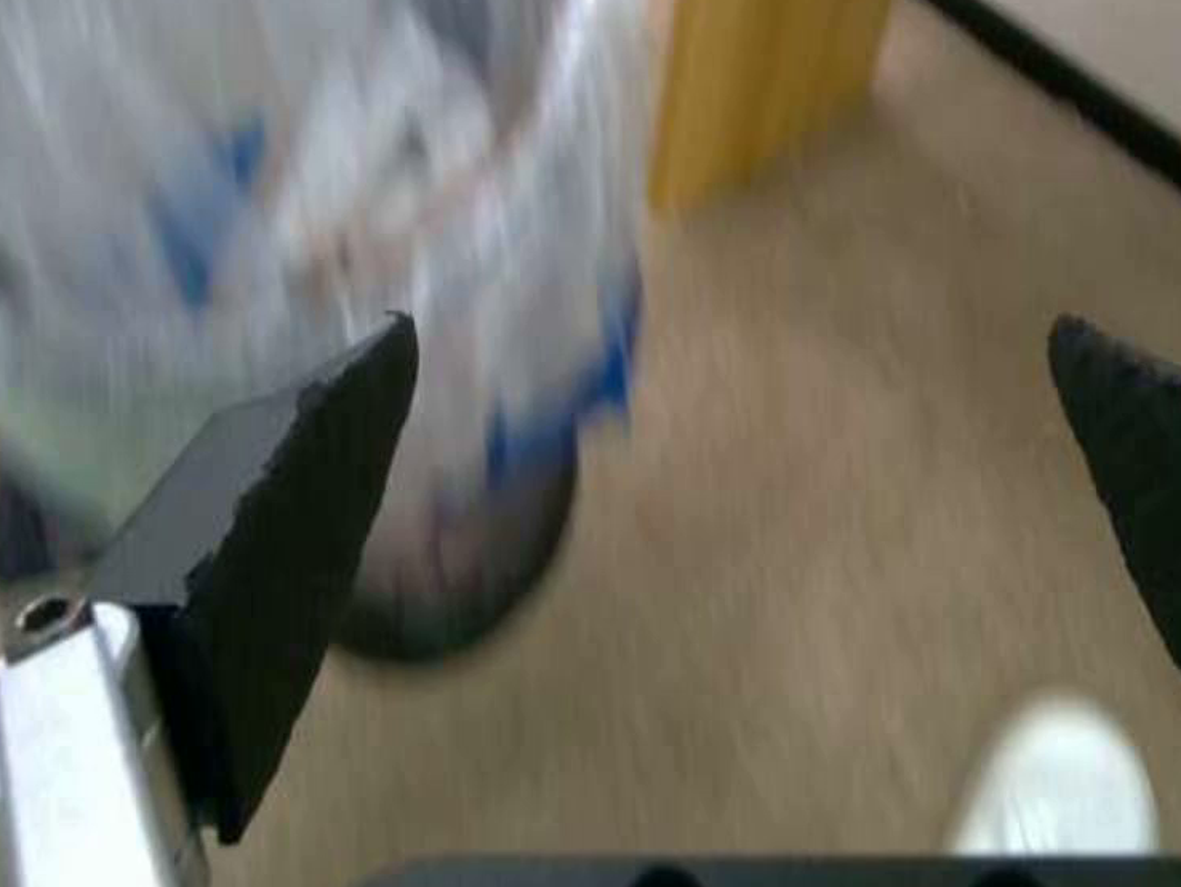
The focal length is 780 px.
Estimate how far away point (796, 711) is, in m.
0.526
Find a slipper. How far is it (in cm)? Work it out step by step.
Pixel: (1058, 783)
Edges: (973, 774), (1148, 774)
Size in pixels = 1148 - 973 = 175 px
True size: about 11.4 cm
Distance from the camera = focal length * true size / size in pixels = 780 * 11.4 / 175 = 50.8 cm
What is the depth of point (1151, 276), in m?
0.859
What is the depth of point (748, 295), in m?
0.740
